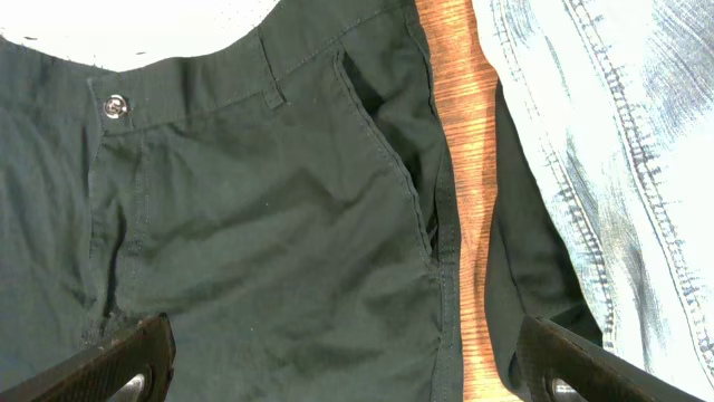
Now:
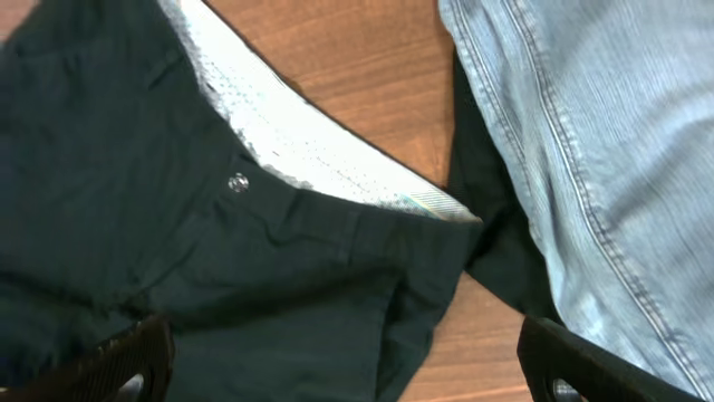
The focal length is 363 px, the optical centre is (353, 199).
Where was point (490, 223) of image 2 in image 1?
hidden
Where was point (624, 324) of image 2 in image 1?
out of view
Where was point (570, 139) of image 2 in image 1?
[681, 240]
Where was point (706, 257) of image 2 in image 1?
out of view
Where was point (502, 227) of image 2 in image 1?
hidden
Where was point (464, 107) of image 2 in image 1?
[511, 170]
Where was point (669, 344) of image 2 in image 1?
out of view
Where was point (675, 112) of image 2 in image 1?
out of view
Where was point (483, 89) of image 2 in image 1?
[540, 149]
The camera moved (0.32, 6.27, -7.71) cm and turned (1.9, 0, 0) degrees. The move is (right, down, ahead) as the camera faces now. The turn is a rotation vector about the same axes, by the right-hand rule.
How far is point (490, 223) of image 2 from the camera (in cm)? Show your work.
In image 1: hidden, so can't triangulate
Depth by eye ≈ 27.6 cm
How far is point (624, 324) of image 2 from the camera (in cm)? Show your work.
In image 1: out of view, so can't triangulate
Depth by eye ≈ 23.2 cm
